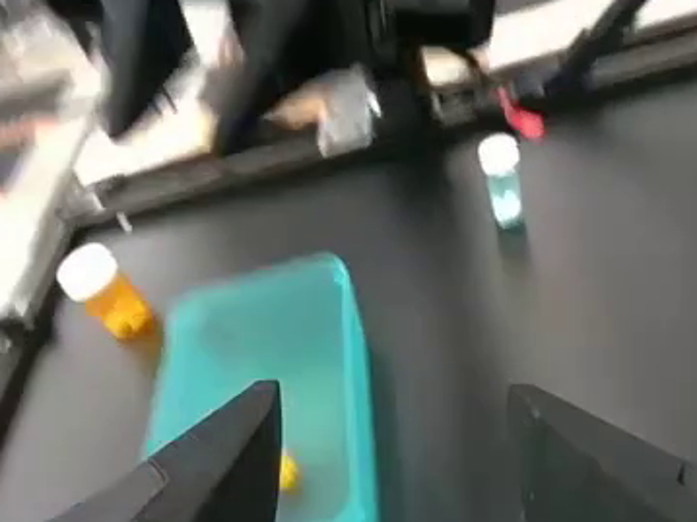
Prompt: What distance separates the point at (200,369) from the camera? Reply in plain English.
Response: Depth: 432mm.

Prompt: How far do you reckon the teal bin at (311,375) is from the point at (232,165)? Reply in plain English.
Response: I get 285mm.

Prompt: Estimate depth: the teal bin at (311,375). Reply in plain English.
Response: Roughly 439mm from the viewpoint.

